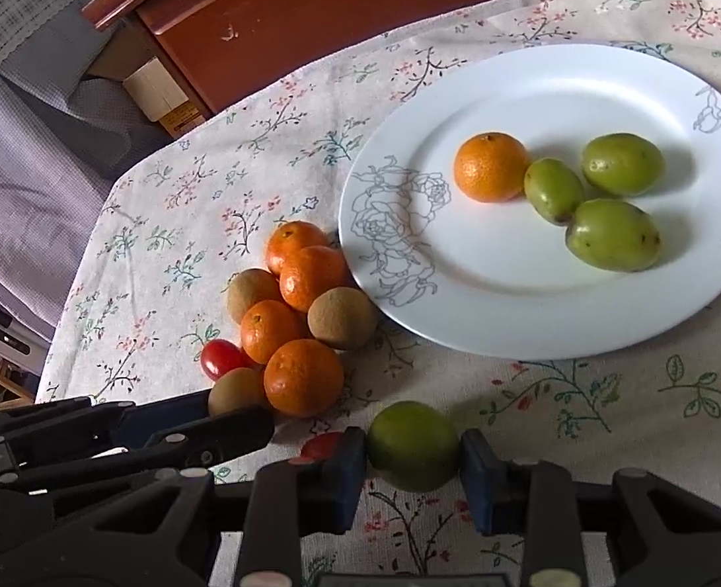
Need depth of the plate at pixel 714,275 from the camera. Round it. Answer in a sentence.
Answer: Looking through the camera, the plate at pixel 714,275 is about 6 inches away.
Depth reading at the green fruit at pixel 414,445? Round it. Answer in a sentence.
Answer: The picture puts the green fruit at pixel 414,445 at a depth of 5 inches.
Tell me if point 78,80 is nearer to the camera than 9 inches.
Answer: nope
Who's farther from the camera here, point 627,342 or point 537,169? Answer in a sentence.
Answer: Given point 627,342 and point 537,169, the farther one from the lens is point 537,169.
